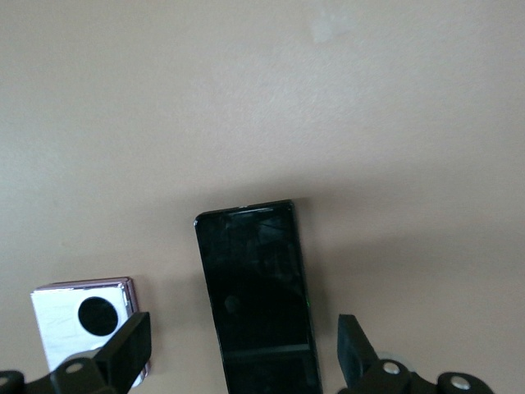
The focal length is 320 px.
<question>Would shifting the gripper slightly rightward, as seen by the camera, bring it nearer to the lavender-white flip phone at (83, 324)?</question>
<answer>No.</answer>
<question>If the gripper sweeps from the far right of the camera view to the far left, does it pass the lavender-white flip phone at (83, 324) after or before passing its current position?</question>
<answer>After.</answer>
